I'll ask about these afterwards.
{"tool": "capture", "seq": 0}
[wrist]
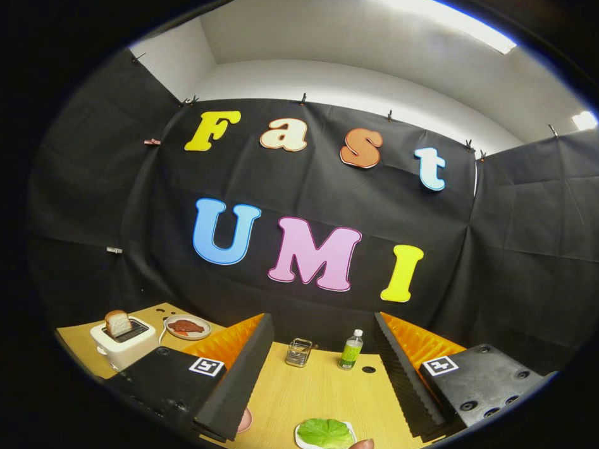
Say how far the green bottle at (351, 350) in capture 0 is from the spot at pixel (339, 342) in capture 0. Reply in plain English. The 3D distance between the green bottle at (351, 350) in capture 0 and the spot at pixel (339, 342) in capture 0 comes to 23.6 cm.
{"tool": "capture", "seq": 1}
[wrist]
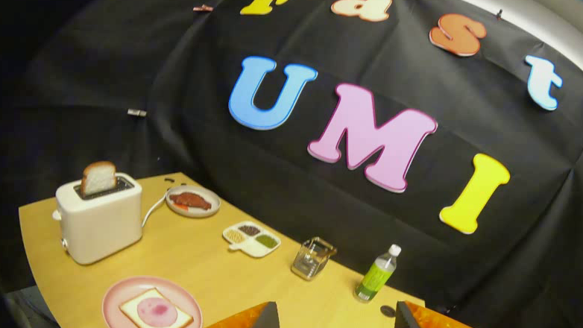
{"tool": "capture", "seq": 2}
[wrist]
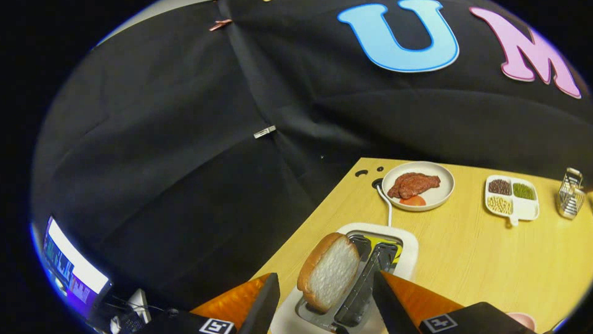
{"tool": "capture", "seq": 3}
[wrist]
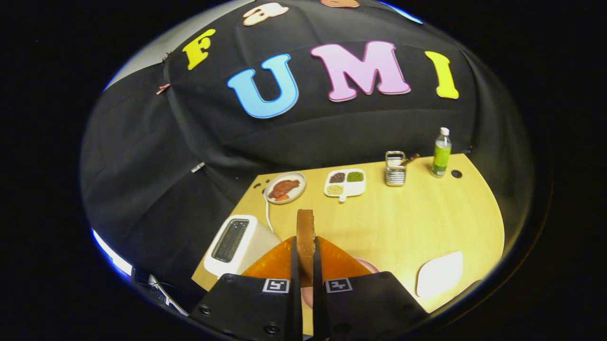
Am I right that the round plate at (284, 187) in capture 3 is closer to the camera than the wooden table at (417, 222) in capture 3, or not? No.
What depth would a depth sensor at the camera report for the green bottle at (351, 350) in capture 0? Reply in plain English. The image puts the green bottle at (351, 350) in capture 0 at a depth of 56.1 cm.
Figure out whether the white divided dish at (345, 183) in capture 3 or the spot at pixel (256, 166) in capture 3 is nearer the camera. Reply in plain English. Comparing the spot at pixel (256, 166) in capture 3 and the white divided dish at (345, 183) in capture 3, the smaller distance from the camera belongs to the white divided dish at (345, 183) in capture 3.
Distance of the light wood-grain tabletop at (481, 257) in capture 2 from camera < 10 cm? No.
